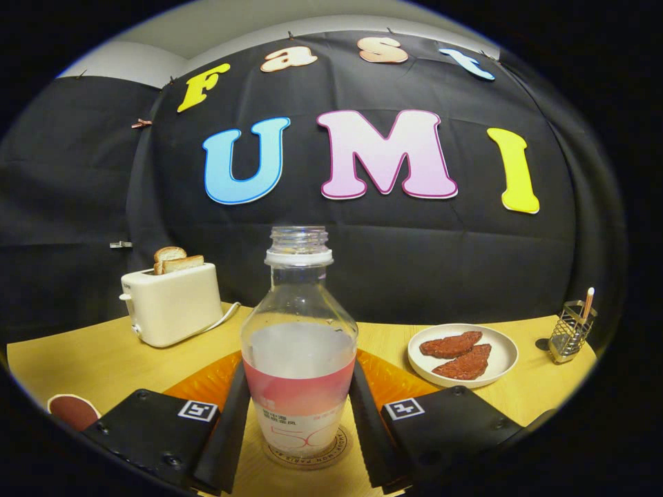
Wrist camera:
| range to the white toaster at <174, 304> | 34.3 cm |
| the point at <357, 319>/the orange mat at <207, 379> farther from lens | The point at <357, 319> |
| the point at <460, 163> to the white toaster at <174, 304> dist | 74.8 cm |
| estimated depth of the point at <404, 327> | 45.0 cm |
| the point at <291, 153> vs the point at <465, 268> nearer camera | The point at <465, 268> |
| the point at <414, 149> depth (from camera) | 49.8 cm |
